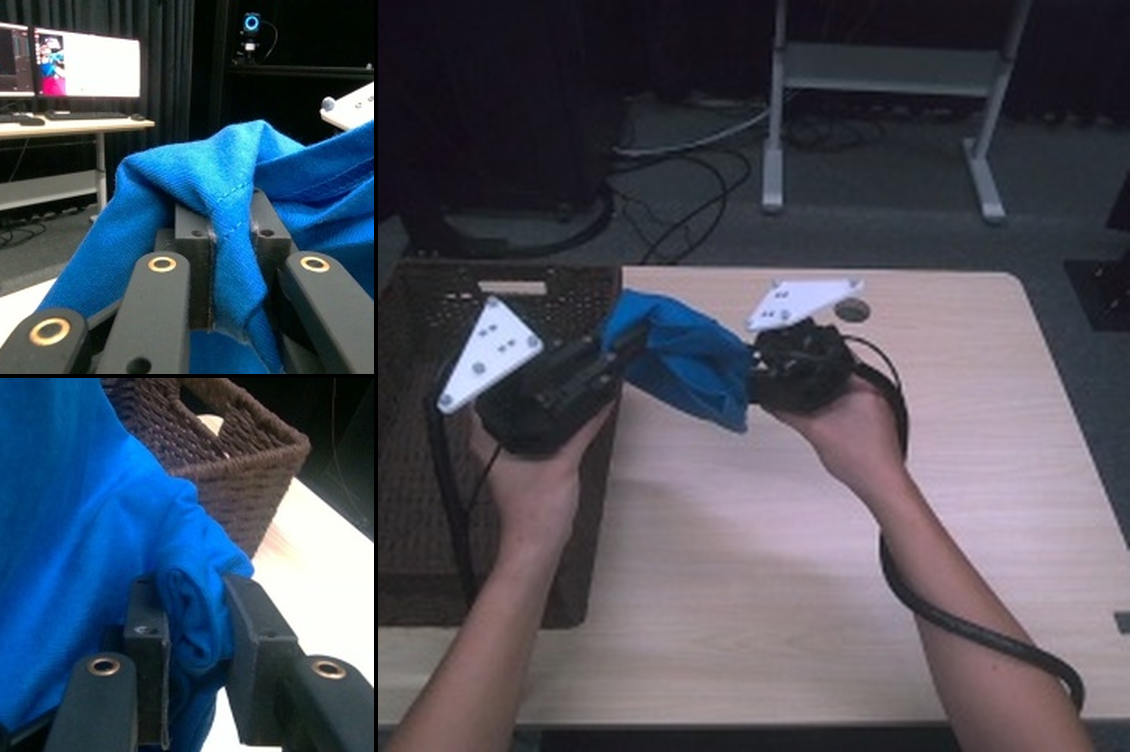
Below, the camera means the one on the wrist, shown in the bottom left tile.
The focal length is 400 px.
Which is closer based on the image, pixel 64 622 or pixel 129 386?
pixel 64 622

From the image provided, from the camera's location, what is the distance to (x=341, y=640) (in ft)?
1.103

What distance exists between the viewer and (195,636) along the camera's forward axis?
3.23 inches

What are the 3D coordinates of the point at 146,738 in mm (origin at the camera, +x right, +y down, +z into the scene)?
(-8, 34, 77)

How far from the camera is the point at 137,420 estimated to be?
0.486m

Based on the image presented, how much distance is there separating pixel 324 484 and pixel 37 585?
1.660 m

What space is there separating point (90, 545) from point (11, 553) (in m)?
0.020

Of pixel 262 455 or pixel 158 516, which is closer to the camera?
pixel 158 516

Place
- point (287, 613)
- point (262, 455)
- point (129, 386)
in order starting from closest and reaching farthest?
1. point (262, 455)
2. point (287, 613)
3. point (129, 386)

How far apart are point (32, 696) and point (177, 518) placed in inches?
2.19

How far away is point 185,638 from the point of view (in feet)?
0.274

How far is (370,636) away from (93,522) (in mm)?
307

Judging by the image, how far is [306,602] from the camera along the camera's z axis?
1.173ft

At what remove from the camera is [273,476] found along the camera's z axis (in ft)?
0.968

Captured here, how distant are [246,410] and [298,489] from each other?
0.566 feet

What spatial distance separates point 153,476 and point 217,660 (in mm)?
61

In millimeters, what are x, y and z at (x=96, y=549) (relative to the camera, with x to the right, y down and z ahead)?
(-24, -4, 104)

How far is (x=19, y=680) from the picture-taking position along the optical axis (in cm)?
8.6

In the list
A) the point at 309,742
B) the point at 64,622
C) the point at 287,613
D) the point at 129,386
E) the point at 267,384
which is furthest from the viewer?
the point at 267,384

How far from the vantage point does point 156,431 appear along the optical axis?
1.509 ft

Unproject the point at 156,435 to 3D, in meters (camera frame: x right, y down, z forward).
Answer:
(-0.036, -0.152, 0.463)

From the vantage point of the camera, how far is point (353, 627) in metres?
0.348

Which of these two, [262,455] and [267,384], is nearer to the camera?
[262,455]
